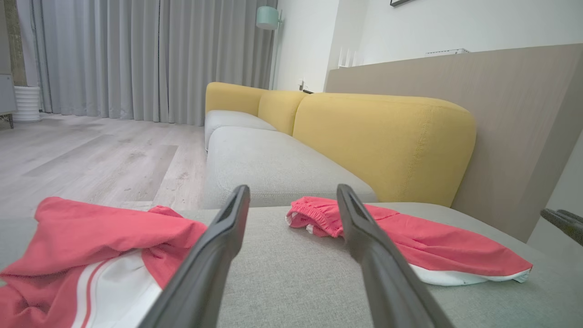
Question: Which of these two is further from the camera: the spot at (326, 13), the spot at (264, 203)?
Answer: Of the spot at (326, 13) and the spot at (264, 203), the one sitting further away is the spot at (326, 13).

Question: From the camera's point of view, is the spot at (240, 81) or the spot at (335, 34) farther away?
Answer: Between the spot at (335, 34) and the spot at (240, 81), the greater distance from the camera belongs to the spot at (240, 81).

Question: Would you say the spot at (495, 315) lies more than 0.2 m from where the camera is?
Answer: yep

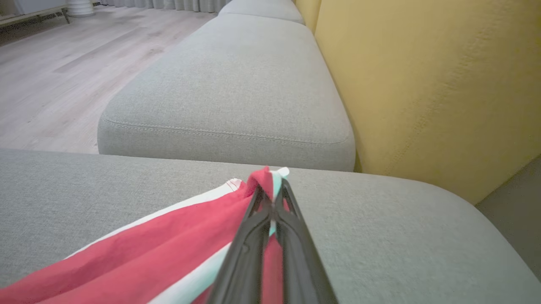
Question: Which of these two is further from the camera: the spot at (266, 135), the spot at (155, 13)?
Answer: Of the spot at (266, 135) and the spot at (155, 13), the one sitting further away is the spot at (155, 13).

Question: From the camera's point of view, is the spot at (385, 102) or the spot at (468, 38) farther away?
Answer: Between the spot at (468, 38) and the spot at (385, 102), the greater distance from the camera belongs to the spot at (385, 102).

Question: Would you say the spot at (336, 225) lies more than 0.1 m from where the camera is?
Answer: yep

